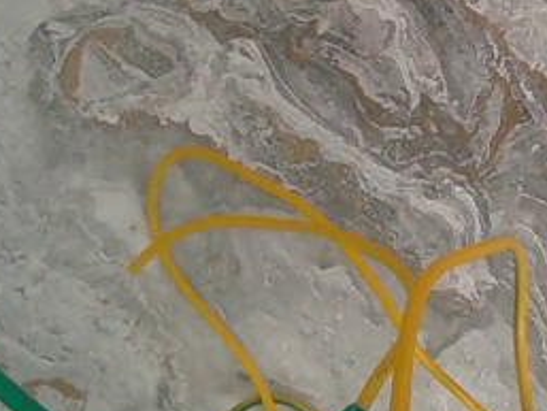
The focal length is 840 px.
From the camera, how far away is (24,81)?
153mm

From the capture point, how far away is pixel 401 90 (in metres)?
0.174

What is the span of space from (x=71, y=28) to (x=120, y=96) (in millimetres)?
15

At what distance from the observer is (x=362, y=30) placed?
0.172m

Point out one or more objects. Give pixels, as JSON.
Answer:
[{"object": "yellow cable", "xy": [411, 329]}]

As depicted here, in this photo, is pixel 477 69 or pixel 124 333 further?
pixel 477 69

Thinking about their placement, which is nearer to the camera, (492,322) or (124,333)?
(124,333)

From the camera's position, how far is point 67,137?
15.5 centimetres

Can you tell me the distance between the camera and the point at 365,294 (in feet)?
0.564

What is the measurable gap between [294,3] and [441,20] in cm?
3.3

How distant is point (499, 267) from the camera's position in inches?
7.13

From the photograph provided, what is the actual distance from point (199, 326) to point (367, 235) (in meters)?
0.039

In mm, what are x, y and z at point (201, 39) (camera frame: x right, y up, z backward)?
(-13, 32, -162)

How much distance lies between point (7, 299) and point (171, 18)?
0.192 feet

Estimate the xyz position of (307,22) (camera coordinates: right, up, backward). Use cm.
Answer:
(0.7, 3.7, -16.8)

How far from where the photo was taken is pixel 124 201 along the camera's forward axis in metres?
0.158

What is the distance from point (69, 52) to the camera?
0.510ft

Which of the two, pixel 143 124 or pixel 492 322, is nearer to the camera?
pixel 143 124
